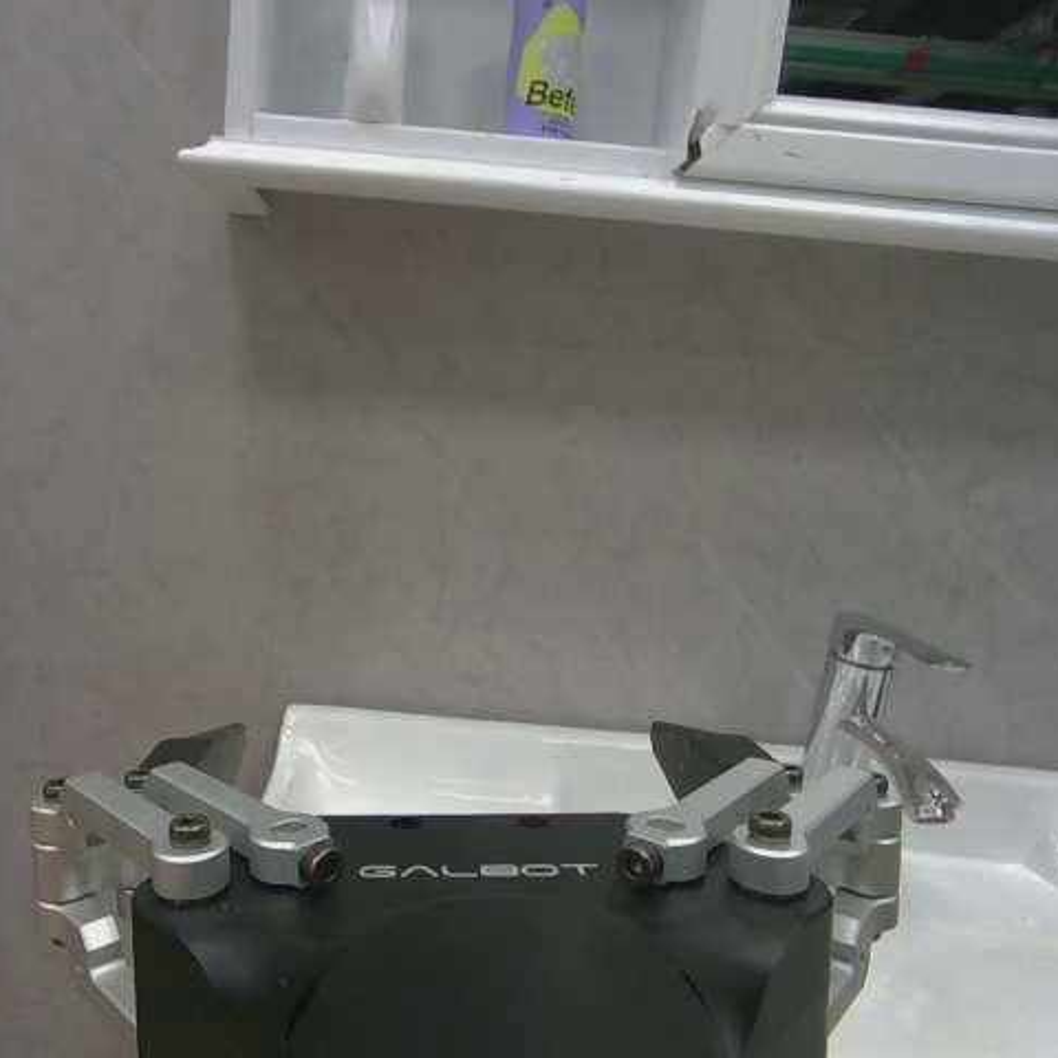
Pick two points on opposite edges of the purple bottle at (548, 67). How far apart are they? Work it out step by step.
Actual size: about 4.2 cm
Edges: (509, 63), (577, 70)
Size in pixels = sqrt((577 - 509)^2 + (70 - 63)^2) = 68 px
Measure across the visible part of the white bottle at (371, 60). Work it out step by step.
Actual size: about 3.3 cm
Edges: (348, 59), (403, 62)
Size in pixels = sqrt((403 - 348)^2 + (62 - 59)^2) = 55 px
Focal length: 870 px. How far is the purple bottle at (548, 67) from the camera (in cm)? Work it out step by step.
Depth = focal length * actual size / size in pixels = 870 * 4.2 / 68 = 53.7 cm
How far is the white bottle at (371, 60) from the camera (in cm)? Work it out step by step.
Depth = focal length * actual size / size in pixels = 870 * 3.3 / 55 = 52.2 cm
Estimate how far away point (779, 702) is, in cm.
67.2
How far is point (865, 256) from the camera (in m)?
0.617
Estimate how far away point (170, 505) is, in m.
0.657
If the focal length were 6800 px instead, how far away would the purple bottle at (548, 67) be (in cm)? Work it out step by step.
Depth = focal length * actual size / size in pixels = 6800 * 4.2 / 68 = 420.0 cm
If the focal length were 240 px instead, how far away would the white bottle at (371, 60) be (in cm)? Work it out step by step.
Depth = focal length * actual size / size in pixels = 240 * 3.3 / 55 = 14.4 cm
